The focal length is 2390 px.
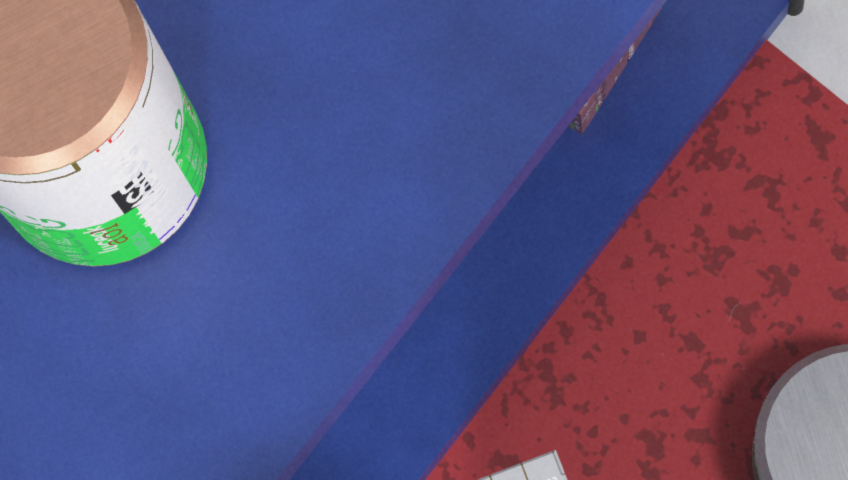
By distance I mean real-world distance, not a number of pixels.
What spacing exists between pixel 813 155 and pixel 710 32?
69 mm

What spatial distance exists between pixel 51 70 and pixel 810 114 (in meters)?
0.417

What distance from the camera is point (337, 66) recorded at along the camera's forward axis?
0.832m

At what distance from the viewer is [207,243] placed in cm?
81.8

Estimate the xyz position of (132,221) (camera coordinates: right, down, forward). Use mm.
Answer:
(-96, -6, 783)

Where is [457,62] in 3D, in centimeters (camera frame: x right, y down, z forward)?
(1.2, -6.2, 82.8)

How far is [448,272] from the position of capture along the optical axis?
0.818 metres

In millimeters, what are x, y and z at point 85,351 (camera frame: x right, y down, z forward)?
(-115, 38, 811)

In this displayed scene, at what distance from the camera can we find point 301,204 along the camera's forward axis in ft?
2.686

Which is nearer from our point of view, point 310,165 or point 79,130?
point 79,130

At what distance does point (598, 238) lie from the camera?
3.319ft

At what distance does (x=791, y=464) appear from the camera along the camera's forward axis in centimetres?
95.4

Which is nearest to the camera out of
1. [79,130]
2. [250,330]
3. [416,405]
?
[79,130]

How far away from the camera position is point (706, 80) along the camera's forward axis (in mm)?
1027

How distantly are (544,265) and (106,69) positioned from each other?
0.331 meters

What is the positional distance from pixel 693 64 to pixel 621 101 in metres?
0.035

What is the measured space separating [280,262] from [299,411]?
53 millimetres

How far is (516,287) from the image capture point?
39.72 inches

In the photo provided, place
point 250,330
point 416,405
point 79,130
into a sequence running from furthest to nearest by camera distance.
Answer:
point 416,405 > point 250,330 > point 79,130

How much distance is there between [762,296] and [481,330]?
120 mm

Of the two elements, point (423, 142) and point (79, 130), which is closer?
point (79, 130)

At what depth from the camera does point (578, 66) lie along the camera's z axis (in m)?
0.824
